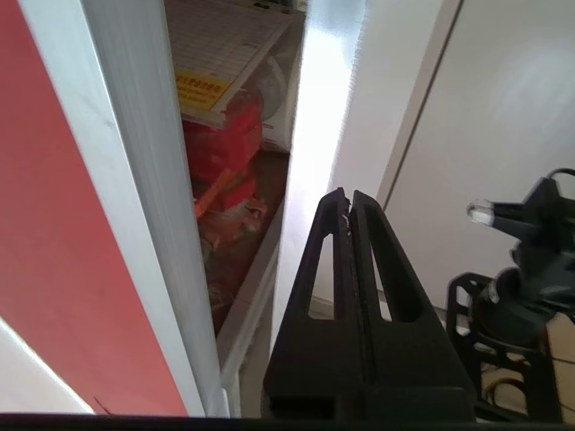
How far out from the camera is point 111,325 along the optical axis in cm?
29.8

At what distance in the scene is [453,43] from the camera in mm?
722

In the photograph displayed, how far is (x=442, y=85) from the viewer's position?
0.786 meters

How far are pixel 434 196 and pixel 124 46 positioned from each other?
2.972ft

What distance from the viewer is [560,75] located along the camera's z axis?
0.713m

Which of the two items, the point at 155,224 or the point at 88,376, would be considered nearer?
the point at 155,224

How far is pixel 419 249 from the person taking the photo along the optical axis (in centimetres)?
108.7

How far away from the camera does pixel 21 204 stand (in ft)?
0.725

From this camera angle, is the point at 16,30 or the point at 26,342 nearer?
the point at 16,30

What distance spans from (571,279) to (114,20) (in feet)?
1.549

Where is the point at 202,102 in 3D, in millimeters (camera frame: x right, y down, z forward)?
(-68, -92, 323)

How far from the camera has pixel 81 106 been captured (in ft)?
0.530

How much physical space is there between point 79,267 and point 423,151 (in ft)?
2.594

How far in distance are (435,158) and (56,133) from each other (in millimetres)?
843

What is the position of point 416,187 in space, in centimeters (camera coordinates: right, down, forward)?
(32.3, -7.1, 94.7)

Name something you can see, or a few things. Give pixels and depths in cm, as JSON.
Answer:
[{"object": "inspection card", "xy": [223, 54], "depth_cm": 39.4}]

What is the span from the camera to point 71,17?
5.40 inches

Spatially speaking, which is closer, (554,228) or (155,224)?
(155,224)
